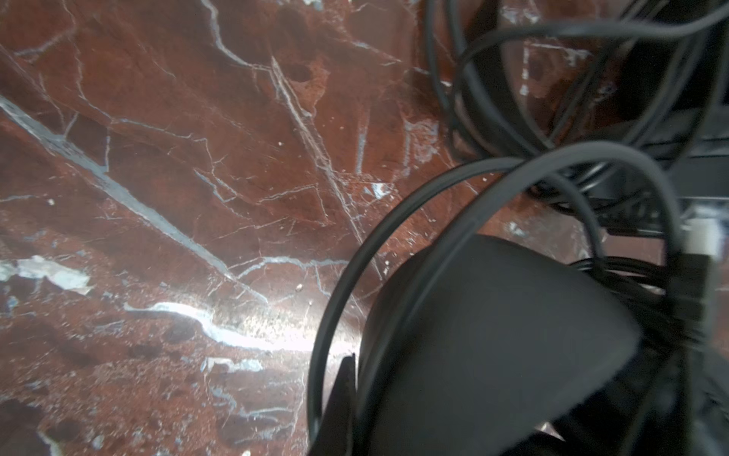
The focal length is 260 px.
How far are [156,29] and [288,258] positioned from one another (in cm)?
13.0

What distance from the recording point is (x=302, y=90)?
0.485ft

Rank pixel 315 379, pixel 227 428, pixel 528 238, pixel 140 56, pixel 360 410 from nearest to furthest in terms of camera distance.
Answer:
pixel 360 410 < pixel 315 379 < pixel 140 56 < pixel 227 428 < pixel 528 238

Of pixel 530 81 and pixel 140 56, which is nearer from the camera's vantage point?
pixel 140 56

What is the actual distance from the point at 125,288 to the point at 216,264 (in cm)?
5.0

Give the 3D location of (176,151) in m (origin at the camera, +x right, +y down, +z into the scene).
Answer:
(-0.102, -0.039, 0.140)

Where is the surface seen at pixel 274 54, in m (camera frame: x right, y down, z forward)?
(-0.049, -0.090, 0.142)

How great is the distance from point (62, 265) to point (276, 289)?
11.1 cm

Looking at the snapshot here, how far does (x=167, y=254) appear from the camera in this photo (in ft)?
0.48

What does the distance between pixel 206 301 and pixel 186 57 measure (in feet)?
0.42

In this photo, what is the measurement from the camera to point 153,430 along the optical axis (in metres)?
0.16

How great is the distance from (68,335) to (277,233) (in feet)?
0.41

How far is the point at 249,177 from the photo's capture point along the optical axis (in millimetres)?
150

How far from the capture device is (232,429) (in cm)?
17.4

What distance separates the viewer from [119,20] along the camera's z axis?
12.5 centimetres

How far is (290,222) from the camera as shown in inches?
6.27

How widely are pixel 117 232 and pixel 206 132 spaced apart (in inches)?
2.79

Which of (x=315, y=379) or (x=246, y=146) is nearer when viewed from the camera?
(x=315, y=379)

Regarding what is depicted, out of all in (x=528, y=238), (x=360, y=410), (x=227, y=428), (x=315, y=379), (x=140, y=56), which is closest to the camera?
(x=360, y=410)

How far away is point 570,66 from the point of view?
7.17 inches

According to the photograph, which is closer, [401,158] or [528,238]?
[401,158]

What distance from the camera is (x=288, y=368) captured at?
0.18 metres

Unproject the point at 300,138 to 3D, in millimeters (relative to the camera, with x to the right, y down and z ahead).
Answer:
(-37, -49, 152)
